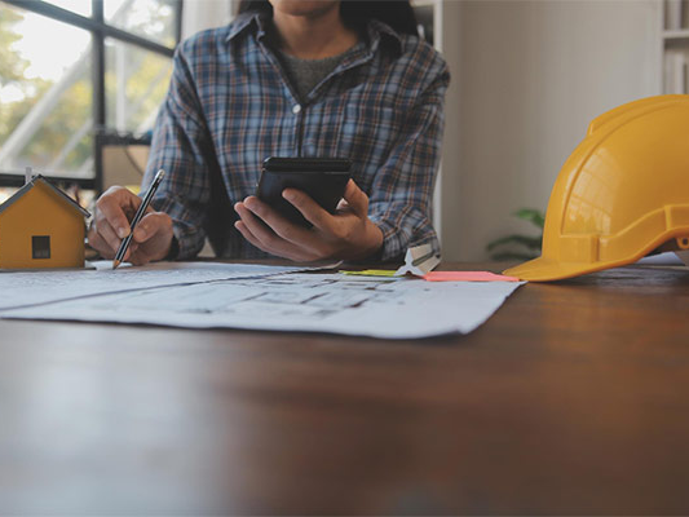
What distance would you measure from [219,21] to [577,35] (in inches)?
62.1

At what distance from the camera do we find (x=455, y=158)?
2830mm

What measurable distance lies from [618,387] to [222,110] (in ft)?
3.88

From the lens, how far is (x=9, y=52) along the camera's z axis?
2371 millimetres

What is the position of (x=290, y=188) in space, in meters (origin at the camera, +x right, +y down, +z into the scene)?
(-0.06, -0.08, 0.67)

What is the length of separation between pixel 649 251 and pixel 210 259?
2.25 feet

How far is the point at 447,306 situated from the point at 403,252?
66cm

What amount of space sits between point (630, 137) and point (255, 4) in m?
1.07

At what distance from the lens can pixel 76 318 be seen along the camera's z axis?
0.35 metres

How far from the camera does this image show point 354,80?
131cm

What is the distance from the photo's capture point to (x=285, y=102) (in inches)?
51.3

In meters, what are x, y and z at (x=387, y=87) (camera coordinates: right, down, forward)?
(0.09, -0.36, 1.29)

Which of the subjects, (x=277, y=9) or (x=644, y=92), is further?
(x=644, y=92)

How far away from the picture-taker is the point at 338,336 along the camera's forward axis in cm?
30

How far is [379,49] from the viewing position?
134 cm

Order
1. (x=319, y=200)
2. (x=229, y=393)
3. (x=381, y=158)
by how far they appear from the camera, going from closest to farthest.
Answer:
(x=229, y=393)
(x=319, y=200)
(x=381, y=158)

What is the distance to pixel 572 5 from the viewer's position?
9.09 ft

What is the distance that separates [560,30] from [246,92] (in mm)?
2008

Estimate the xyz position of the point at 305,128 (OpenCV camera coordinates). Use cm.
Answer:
(-8, -27, 128)

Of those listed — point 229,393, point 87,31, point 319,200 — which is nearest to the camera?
point 229,393

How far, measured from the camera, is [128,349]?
279 millimetres

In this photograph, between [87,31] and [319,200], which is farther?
[87,31]

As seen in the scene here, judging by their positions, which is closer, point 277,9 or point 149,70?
point 277,9
